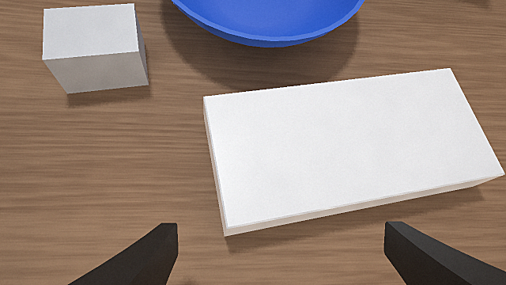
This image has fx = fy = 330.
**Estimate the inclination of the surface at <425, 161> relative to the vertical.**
90°.

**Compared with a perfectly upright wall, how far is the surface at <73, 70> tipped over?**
0°.

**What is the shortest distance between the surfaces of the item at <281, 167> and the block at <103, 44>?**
4 cm.

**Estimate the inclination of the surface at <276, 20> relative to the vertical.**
90°.

